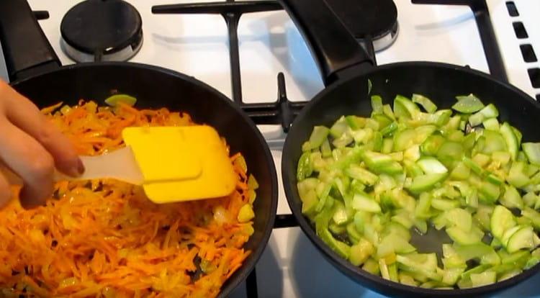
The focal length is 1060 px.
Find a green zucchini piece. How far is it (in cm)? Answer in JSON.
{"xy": [426, 182], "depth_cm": 86.3}
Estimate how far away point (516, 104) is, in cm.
91.2
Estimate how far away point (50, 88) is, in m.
0.91
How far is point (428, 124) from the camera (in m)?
0.92
